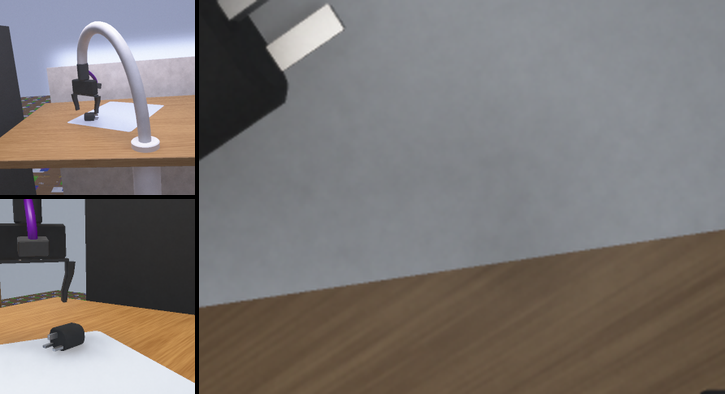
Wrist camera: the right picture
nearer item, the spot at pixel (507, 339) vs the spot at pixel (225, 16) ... The spot at pixel (225, 16)
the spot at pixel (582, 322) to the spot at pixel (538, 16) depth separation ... 2.2 cm
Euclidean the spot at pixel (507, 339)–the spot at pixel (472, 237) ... 3.2 cm
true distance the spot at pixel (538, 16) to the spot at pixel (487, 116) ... 2.6 cm
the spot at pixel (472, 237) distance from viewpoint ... 15.5 cm
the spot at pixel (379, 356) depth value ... 16.1 cm
